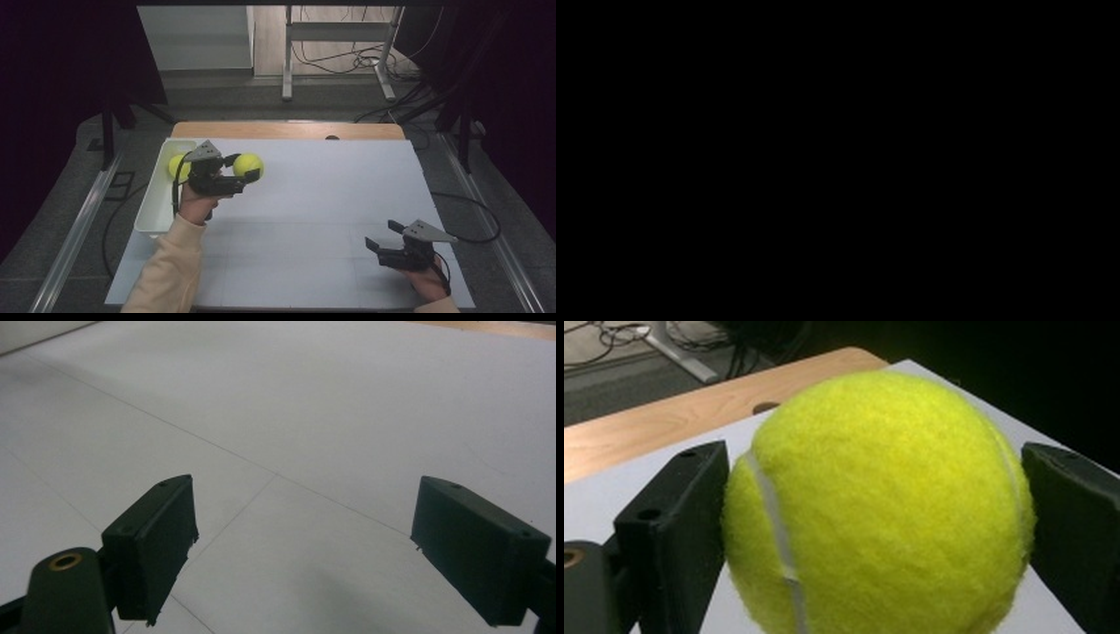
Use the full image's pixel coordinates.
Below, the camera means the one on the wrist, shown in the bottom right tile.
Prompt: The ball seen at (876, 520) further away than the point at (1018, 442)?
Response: No.

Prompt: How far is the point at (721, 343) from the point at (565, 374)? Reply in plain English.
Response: approx 70.9cm

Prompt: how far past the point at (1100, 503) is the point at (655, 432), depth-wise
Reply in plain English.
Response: The point at (655, 432) sits 36.6cm further back.

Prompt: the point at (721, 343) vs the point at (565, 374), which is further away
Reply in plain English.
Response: Probably the point at (721, 343).

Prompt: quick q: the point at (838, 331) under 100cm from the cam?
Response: No.

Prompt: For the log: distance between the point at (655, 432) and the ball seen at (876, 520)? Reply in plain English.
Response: They're about 43.3cm apart.

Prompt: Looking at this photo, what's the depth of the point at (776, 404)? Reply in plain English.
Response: Around 53.0cm.

